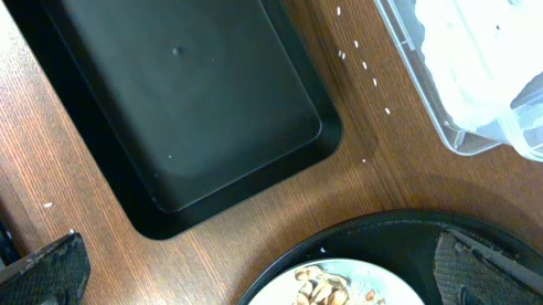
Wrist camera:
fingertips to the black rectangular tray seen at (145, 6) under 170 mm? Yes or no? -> No
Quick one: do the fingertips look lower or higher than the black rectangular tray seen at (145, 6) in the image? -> Lower
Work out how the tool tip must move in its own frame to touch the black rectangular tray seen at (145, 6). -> Left by 103 mm, up by 29 mm, forward by 251 mm
